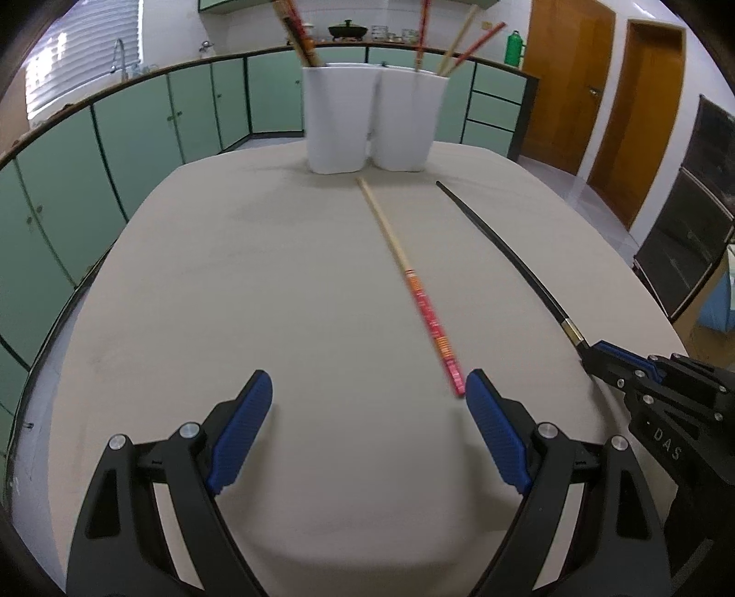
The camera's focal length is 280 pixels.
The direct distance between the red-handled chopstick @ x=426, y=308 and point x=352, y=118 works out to 20.6 cm.
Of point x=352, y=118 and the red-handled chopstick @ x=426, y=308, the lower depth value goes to the red-handled chopstick @ x=426, y=308.
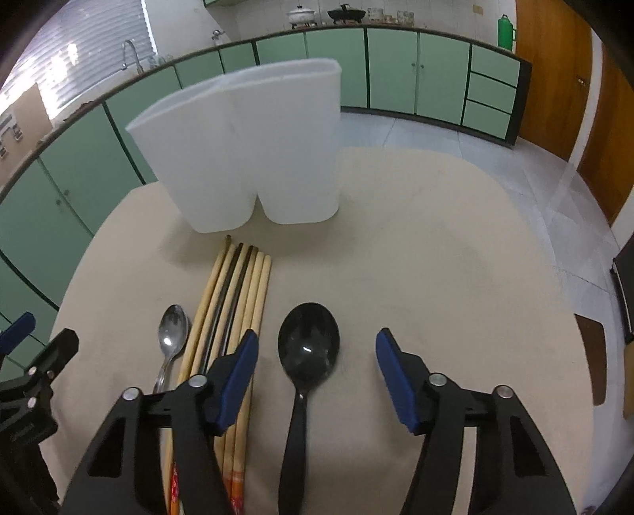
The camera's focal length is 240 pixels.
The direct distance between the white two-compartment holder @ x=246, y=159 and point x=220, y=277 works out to 8.9 cm.
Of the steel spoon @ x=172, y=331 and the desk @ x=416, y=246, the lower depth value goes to the steel spoon.
